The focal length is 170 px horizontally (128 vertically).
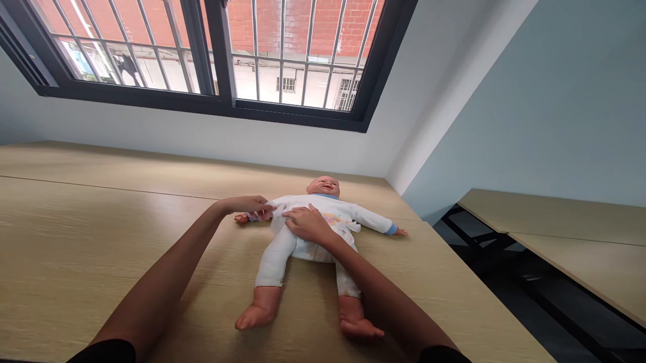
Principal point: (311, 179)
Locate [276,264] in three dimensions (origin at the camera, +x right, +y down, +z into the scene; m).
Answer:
(-0.064, 0.205, 0.300)

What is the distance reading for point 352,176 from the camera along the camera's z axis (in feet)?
2.995

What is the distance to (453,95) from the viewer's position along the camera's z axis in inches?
20.99

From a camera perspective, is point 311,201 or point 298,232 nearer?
point 298,232

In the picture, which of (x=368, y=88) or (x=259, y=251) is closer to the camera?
(x=259, y=251)

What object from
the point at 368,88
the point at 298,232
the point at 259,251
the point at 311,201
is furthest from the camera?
the point at 368,88

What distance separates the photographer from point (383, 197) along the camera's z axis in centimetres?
70.7

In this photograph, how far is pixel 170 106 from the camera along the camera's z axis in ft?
2.163

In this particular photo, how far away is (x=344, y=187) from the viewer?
0.767 m

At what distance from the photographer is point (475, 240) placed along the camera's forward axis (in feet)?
2.569

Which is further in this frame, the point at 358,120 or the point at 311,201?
the point at 358,120

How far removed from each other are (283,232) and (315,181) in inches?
10.04

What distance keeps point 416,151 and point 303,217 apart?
60.9cm

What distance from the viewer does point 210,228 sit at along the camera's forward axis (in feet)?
0.985

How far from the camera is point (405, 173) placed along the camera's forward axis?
2.380 ft

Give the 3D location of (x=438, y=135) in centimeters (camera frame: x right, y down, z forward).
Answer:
(43.9, -20.6, 57.0)

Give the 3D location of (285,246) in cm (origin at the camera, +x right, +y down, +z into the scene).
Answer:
(-5.1, 17.6, 32.9)

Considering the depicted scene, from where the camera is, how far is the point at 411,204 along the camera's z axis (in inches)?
30.03

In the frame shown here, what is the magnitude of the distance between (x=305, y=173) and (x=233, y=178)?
1.025 feet

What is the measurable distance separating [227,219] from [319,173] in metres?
0.498

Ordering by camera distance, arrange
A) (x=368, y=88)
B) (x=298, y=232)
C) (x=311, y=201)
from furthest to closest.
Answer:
(x=368, y=88)
(x=311, y=201)
(x=298, y=232)

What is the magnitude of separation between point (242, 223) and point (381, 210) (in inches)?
18.52

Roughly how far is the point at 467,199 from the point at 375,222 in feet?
1.813
